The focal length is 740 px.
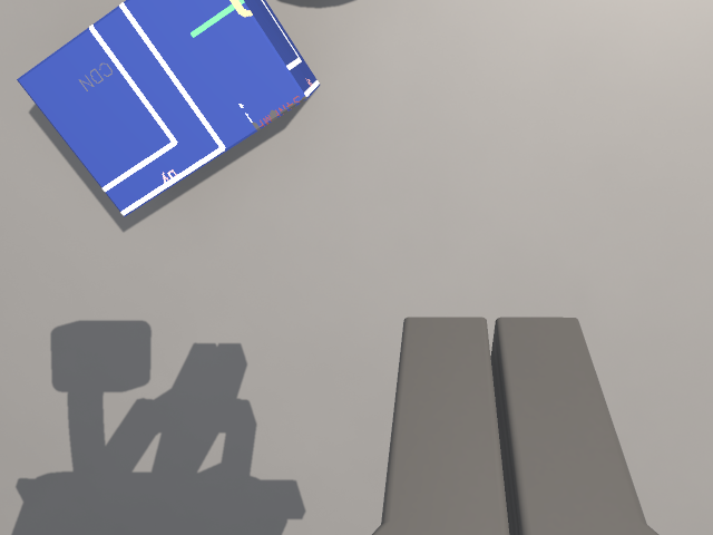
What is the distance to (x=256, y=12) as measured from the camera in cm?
27.3

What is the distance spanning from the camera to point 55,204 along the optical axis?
1.115 ft

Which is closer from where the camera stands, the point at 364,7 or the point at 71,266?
the point at 364,7

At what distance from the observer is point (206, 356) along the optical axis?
36.2 centimetres

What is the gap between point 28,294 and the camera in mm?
358

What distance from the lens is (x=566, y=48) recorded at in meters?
0.297

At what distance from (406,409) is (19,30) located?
0.299 m

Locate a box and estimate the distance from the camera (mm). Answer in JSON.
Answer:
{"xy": [167, 89], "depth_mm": 277}

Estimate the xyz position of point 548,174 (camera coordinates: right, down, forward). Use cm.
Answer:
(8.4, -4.0, 31.6)

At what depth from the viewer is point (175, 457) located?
38.6 centimetres

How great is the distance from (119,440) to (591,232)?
0.255m

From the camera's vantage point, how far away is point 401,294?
1.124ft

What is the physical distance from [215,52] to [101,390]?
0.188 m

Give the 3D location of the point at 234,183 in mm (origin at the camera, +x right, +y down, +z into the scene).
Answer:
(-53, -37, 329)

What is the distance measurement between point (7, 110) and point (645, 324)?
29.9 cm

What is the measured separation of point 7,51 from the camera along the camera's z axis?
1.039ft
